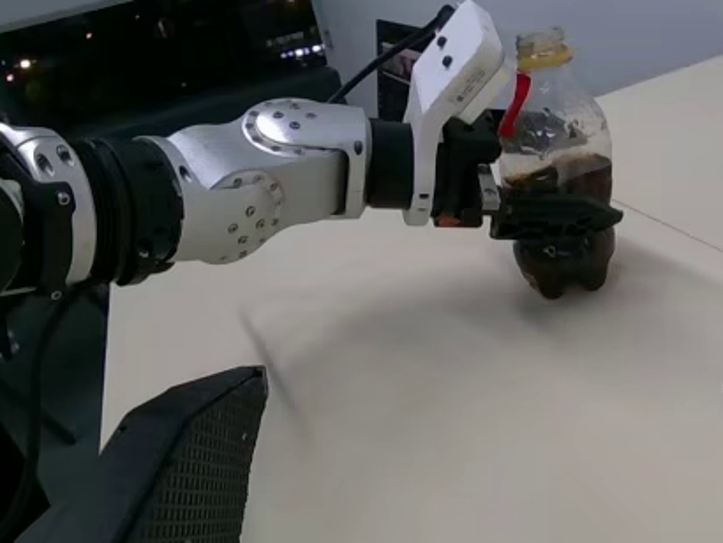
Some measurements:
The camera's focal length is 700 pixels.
Query: If you measured from the camera, would the bottle at pixel (x=556, y=163) or point (x=166, y=214) be closer?
Result: point (x=166, y=214)
Query: What distance is there between point (x=577, y=376) and the bottle at pixel (x=556, y=163) (cm)?
Result: 12.0
Query: Distance of point (x=462, y=385) from camera < 60 centimeters?
Result: yes
Query: I'd like to know the distance between point (x=94, y=531) and point (x=462, y=385). Report lengths in cm.
Result: 32.7
Query: Say the depth of point (x=577, y=376). Report lengths in cm.
Result: 35.7
Query: How far away does point (x=510, y=196) sit from the point where this was shot (cm)?
Result: 39.4
Query: So how far away from us is point (x=570, y=392) in this picture (cm)?
Result: 34.7
Query: Along the viewing direction, how far away is point (x=253, y=432) (cm)?
Result: 9.8
